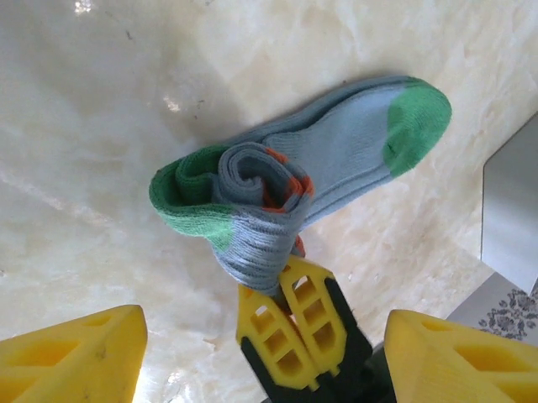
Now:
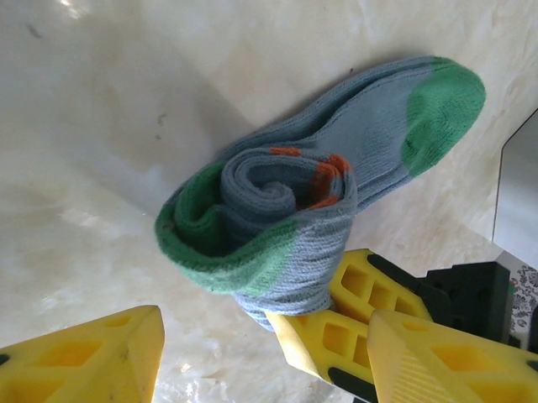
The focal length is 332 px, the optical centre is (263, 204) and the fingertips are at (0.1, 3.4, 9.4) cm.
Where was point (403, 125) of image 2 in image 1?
[384, 130]
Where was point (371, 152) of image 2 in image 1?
[357, 150]
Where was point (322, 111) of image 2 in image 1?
[317, 111]
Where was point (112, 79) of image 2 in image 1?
[171, 70]
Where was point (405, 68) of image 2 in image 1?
[384, 83]
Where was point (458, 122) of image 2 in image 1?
[430, 131]
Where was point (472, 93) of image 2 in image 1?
[440, 108]
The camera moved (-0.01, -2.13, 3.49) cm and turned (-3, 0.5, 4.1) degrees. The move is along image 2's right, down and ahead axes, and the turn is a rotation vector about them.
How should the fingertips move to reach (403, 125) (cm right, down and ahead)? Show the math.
Same point in image 1: (384, 130)
Lens distortion: small
Without the rotation = (384, 130) rotated by (3, -0.5, -4.1) degrees = (376, 103)
Shift in x = 376 - 403 = -27 px
Pixels from centre = 376 - 263 = 113 px
Depth = (focal length × move right - pixels from centre × move ahead) / shift = (332 × (-0.01) - 113 × 3.49) / (-27) = (-3.32 - 394.37) / (-27) = -397.69 / (-27) = 14.7 cm
Right of the camera = (x - centre x) × depth / focal length = (403 - 263) × 14.7 / 332 = 6.2 cm
Down from the camera = (y - centre y) × depth / focal length = (125 - 204) × 14.7 / 332 = -3.5 cm
From the fingertips = (right, down, depth) - fingertips = (6.2, -3.5, 14.7) - (0.1, 3.4, 9.4) = (6.1, -6.9, 5.3) cm
Between the fingers? no
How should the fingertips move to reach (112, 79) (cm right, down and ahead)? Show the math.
Same point in image 1: (171, 70)
Lens distortion: small
Without the rotation = (171, 70) rotated by (3, -0.5, -4.1) degrees = (156, 56)
Shift in x = 156 - 112 = 44 px
Pixels from centre = 156 - 263 = -107 px
Depth = (focal length × move right - pixels from centre × move ahead) / shift = (332 × (-0.01) - (-107) × 3.49) / 44 = (-3.32 - (-373.43)) / 44 = 370.11 / 44 = 8.4 cm
Right of the camera = (x - centre x) × depth / focal length = (112 - 263) × 8.4 / 332 = -3.8 cm
Down from the camera = (y - centre y) × depth / focal length = (79 - 204) × 8.4 / 332 = -3.2 cm
From the fingertips = (right, down, depth) - fingertips = (-3.8, -3.2, 8.4) - (0.1, 3.4, 9.4) = (-3.9, -6.6, -1.0) cm
Between the fingers? no
